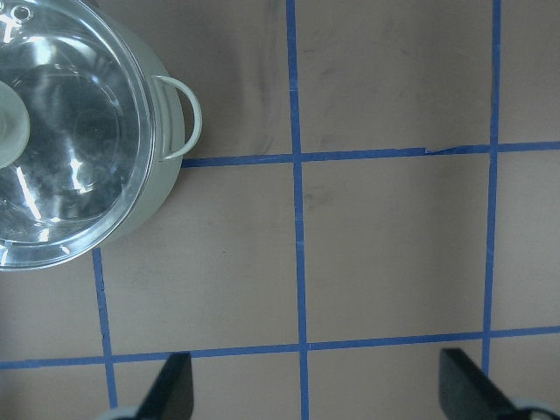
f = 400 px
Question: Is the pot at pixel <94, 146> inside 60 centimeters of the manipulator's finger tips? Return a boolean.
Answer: True

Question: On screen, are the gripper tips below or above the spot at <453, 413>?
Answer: Above

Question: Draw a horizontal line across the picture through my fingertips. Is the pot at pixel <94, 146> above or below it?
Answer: Above

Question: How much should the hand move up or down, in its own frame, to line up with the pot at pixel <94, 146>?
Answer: Up 10.0 centimeters

